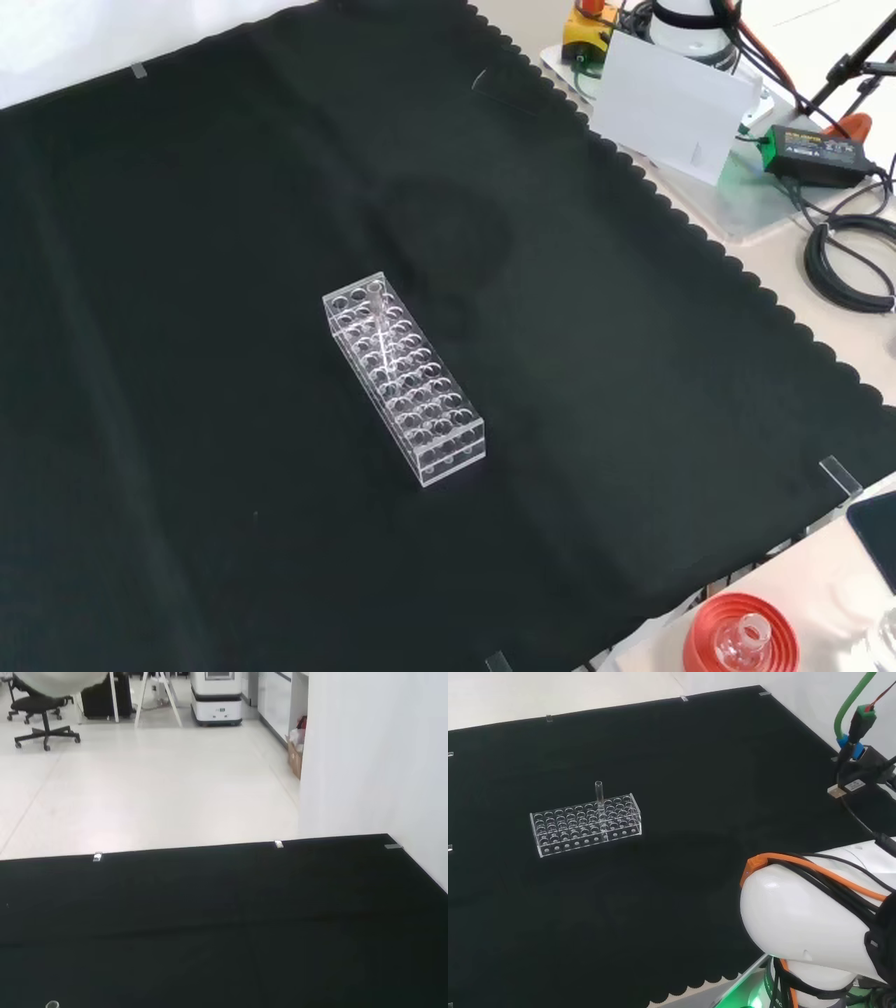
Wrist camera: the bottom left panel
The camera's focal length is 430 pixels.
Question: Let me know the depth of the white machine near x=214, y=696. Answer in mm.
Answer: 4593 millimeters

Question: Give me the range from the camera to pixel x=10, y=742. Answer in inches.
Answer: 165.9 inches

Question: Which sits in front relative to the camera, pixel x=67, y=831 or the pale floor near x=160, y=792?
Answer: Pixel x=67, y=831

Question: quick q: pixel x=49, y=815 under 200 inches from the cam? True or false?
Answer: True

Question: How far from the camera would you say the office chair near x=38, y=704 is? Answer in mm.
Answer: 3820 millimeters

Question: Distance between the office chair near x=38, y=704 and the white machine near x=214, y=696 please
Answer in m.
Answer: 1.755 meters

